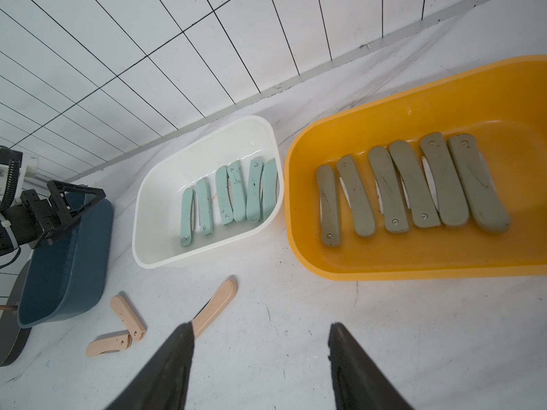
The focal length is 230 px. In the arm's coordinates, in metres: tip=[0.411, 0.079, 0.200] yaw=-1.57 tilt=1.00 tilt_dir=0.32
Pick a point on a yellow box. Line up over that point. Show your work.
Yellow box: at (524, 103)
Where the gripper would land: (338, 332)
Gap right in the image ≈ 0.195 m
Gap up in the image ≈ 0.177 m
Image right, in the arm's axes = (cos(yaw), sin(yaw)) = (cos(-1.57), sin(-1.57)) = (0.001, -1.000)
Image up, in the arm's axes = (-sin(yaw), cos(yaw)) = (1.000, 0.001)
Move = gap right × image right + gap up × image up = 0.195 × (0.001, -1.000) + 0.177 × (1.000, 0.001) = (0.177, -0.195) m
Target = tip + move = (0.411, 0.079) + (0.177, -0.195) = (0.588, -0.116) m
Distance to move = √(0.177² + (-0.195)²) = 0.263 m
Lined up before the move (within 0.02 m)? 0.263 ≥ 0.02, so no
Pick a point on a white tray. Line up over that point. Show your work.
White tray: at (245, 140)
Where the gripper would land: (338, 332)
Gap right in the image ≈ -0.097 m
Gap up in the image ≈ 0.239 m
Image right, in the arm's axes = (cos(yaw), sin(yaw)) = (cos(-1.57), sin(-1.57)) = (0.001, -1.000)
Image up, in the arm's axes = (-sin(yaw), cos(yaw)) = (1.000, 0.001)
Move = gap right × image right + gap up × image up = -0.097 × (0.001, -1.000) + 0.239 × (1.000, 0.001) = (0.239, 0.097) m
Target = tip + move = (0.411, 0.079) + (0.239, 0.097) = (0.650, 0.176) m
Distance to move = √(0.239² + 0.097²) = 0.258 m
Lined up before the move (within 0.02 m)? 0.258 ≥ 0.02, so no
